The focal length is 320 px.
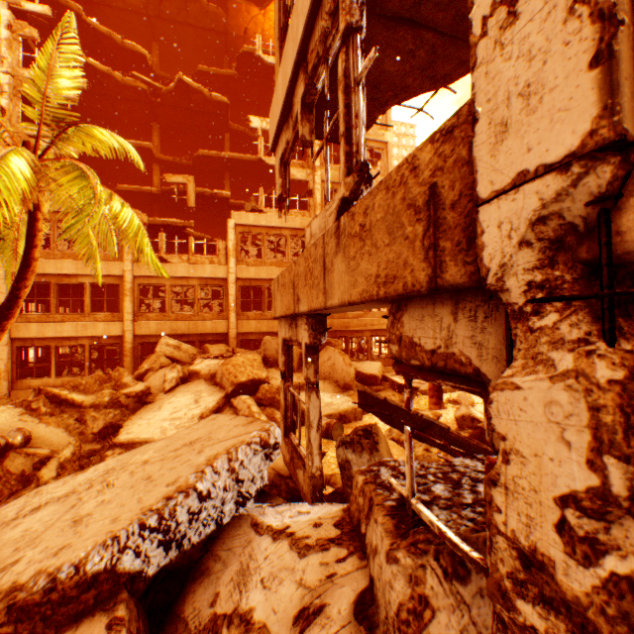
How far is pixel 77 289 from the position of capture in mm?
23297

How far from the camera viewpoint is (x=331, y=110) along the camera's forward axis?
16.8 ft

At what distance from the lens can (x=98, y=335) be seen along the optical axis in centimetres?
1547

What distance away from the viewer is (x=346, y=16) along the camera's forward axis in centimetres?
255

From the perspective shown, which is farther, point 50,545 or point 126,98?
point 126,98

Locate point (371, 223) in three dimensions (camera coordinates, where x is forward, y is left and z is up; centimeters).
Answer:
(190, -33, 56)

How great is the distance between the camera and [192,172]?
2461 centimetres

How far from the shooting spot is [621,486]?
2.22 feet

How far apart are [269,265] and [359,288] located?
16524 millimetres

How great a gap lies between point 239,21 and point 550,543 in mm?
30173

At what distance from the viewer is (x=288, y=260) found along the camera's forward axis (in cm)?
1844

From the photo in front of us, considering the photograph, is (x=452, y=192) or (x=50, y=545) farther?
(x=50, y=545)

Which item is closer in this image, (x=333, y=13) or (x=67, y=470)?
(x=333, y=13)

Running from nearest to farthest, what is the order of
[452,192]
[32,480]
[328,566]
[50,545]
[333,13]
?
[452,192], [328,566], [50,545], [333,13], [32,480]

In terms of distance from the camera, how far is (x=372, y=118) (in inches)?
208

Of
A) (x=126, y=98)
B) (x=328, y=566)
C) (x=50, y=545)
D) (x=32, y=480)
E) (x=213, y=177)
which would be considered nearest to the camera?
(x=328, y=566)

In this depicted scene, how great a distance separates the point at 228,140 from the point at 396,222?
27.5 meters

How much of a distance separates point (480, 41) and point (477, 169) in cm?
40

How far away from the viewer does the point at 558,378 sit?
78cm

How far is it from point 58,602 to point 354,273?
2.93m

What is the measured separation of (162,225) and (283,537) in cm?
1749

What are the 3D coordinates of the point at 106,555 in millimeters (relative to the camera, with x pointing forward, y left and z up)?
(2256, 1498, -1695)

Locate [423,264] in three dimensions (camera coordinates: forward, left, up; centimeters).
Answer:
(142, -48, 23)
